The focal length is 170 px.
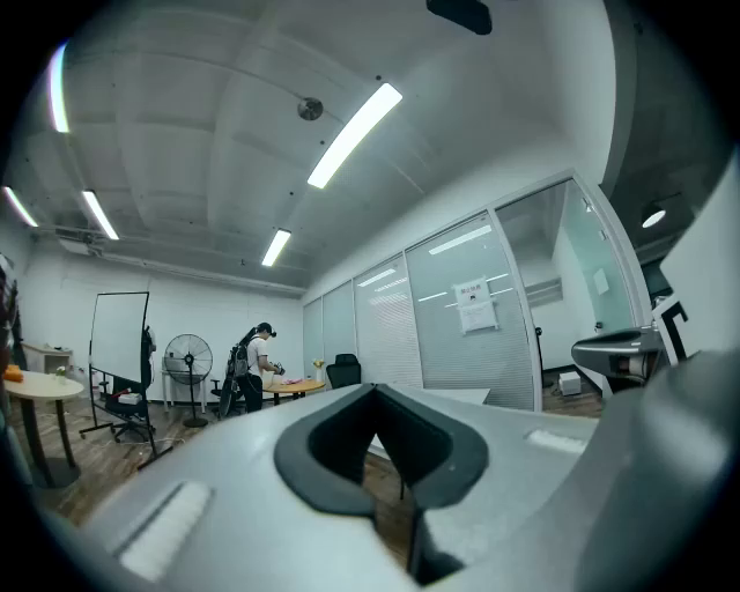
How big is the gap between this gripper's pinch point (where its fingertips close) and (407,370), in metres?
1.933

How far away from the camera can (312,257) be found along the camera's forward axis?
4.037 meters

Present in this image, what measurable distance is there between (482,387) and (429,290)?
1.066 metres

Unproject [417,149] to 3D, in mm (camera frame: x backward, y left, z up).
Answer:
(-1776, -570, 1895)

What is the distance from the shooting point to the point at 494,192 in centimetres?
133.2

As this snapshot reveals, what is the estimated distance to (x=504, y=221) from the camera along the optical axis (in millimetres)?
1293

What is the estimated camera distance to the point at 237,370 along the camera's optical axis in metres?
1.528

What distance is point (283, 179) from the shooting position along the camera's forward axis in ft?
6.965

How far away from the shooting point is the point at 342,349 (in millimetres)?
2758

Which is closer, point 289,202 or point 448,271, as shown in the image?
point 448,271

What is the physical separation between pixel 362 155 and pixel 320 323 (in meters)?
2.940

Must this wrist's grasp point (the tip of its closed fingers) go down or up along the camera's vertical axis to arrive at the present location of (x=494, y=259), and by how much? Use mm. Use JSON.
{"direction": "up", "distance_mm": 403}

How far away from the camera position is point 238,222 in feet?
8.913

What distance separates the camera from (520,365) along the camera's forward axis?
1.091 metres

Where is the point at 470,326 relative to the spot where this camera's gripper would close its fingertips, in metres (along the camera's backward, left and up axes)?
(-1.329, -0.862, -0.195)

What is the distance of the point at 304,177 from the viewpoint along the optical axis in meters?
2.157

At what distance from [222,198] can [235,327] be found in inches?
98.28

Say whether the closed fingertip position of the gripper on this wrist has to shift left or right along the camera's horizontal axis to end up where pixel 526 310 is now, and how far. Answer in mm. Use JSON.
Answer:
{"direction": "right", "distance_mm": 1203}

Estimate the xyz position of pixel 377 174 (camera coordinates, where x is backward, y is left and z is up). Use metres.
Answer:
(-2.163, -0.065, 1.775)

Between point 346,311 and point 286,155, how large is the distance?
2.448 metres

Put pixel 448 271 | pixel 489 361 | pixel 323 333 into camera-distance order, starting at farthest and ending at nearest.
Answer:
pixel 323 333 → pixel 448 271 → pixel 489 361

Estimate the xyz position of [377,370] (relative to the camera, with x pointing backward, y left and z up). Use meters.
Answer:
(-2.171, -0.060, -0.931)

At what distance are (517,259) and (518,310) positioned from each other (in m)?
0.431

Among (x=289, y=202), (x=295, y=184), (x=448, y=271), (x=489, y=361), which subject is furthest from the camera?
(x=289, y=202)

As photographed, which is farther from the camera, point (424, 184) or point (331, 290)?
point (331, 290)

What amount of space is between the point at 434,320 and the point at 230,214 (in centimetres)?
375.0

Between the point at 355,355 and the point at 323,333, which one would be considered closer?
the point at 355,355
